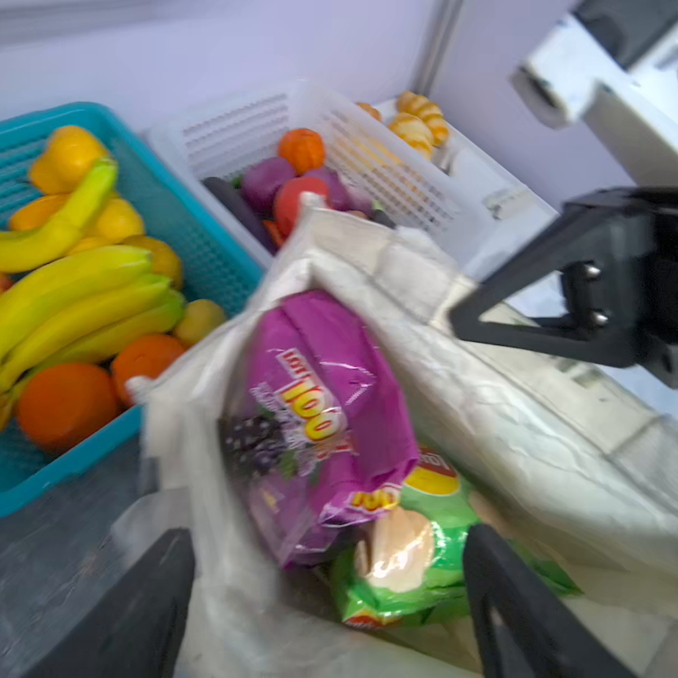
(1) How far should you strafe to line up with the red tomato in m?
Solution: Something like 0.032 m to the left.
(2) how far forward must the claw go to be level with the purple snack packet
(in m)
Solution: Around 0.123 m to go.
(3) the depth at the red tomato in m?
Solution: Around 0.420 m.
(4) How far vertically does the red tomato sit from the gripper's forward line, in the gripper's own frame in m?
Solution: Nudge it 0.018 m up.
